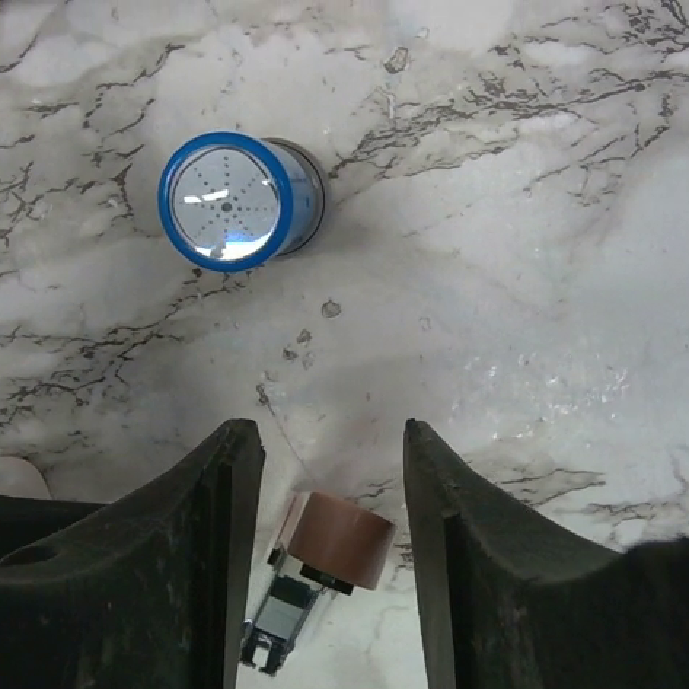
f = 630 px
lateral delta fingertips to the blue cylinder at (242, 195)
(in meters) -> For the blue cylinder at (242, 195): 0.016 m to the left.
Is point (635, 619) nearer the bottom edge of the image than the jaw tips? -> Yes.
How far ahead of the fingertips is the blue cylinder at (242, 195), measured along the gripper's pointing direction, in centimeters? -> The blue cylinder at (242, 195) is 2.2 cm ahead.
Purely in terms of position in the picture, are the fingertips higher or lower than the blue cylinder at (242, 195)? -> The fingertips are lower in the picture.
